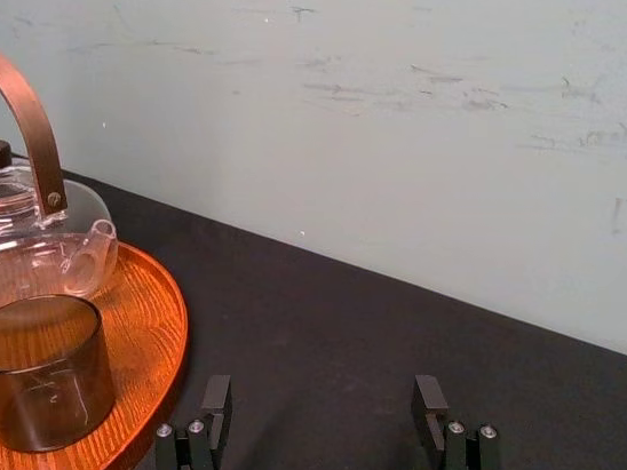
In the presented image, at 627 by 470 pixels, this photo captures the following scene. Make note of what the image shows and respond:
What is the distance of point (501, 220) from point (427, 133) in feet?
0.31

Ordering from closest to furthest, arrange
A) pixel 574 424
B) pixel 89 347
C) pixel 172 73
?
1. pixel 89 347
2. pixel 574 424
3. pixel 172 73

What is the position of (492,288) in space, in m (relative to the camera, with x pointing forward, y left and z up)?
(0.396, -0.157, -0.048)

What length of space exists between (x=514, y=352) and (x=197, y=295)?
0.860 feet

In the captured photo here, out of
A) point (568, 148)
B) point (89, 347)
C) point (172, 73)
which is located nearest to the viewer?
point (89, 347)

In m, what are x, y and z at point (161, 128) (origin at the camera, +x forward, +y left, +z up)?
(0.514, 0.172, 0.121)

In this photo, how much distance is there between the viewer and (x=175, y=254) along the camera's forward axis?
44.7cm

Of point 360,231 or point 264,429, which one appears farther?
point 360,231

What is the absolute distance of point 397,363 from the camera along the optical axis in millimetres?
328

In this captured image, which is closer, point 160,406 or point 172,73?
point 160,406

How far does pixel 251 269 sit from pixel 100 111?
0.30m

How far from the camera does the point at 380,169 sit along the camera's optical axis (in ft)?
1.33

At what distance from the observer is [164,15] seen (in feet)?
1.49

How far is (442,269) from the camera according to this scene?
0.41 metres

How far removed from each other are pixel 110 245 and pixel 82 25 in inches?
13.40

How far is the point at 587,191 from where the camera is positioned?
332mm

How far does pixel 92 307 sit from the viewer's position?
9.93 inches

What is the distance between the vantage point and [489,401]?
299 mm

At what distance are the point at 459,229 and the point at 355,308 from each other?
0.370ft

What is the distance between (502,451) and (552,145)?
0.21 metres

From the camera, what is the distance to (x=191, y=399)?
282 mm

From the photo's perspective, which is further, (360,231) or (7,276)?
(360,231)

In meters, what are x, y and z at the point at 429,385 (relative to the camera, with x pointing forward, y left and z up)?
(0.168, -0.044, -0.057)
